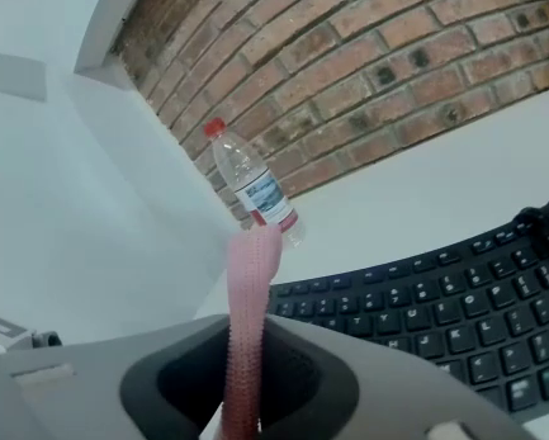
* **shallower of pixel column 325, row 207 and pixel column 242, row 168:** Pixel column 242, row 168
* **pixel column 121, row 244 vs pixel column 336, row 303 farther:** Pixel column 121, row 244
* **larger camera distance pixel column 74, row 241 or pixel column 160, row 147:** Pixel column 160, row 147
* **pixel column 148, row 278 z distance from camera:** 37.7 cm
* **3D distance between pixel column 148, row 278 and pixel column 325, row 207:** 41.8 cm
